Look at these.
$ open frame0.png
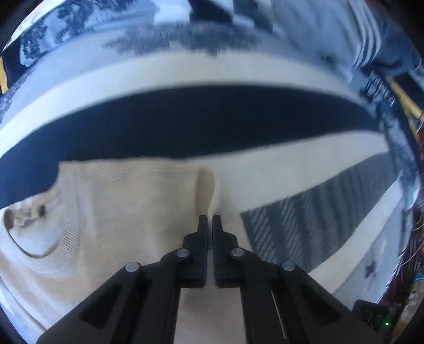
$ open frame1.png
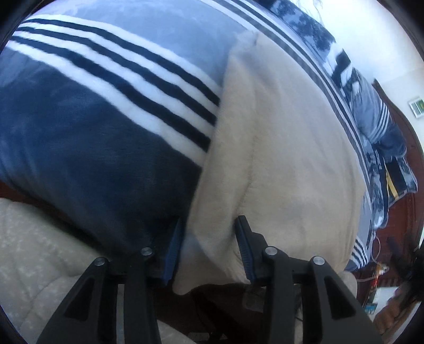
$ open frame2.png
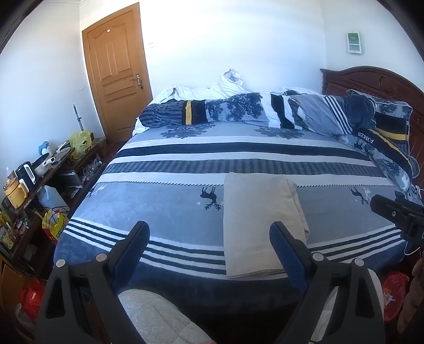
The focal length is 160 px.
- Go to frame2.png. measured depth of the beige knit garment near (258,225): 406 millimeters
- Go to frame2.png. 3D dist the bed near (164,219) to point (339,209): 598 millimeters
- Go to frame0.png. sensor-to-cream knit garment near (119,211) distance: 126 millimeters
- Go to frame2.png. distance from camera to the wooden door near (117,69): 1600 millimeters
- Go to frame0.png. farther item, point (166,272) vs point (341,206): point (341,206)
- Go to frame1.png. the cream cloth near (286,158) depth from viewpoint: 149 millimeters
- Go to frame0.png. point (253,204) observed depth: 156 millimeters
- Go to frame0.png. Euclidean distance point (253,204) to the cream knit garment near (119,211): 126 millimeters
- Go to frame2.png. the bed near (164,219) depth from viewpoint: 481 millimeters
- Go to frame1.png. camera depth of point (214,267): 103 millimeters
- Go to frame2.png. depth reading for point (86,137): 1253 millimeters
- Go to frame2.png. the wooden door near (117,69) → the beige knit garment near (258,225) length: 2470 millimeters
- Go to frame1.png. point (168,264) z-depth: 72 millimeters
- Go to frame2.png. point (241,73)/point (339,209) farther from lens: point (241,73)
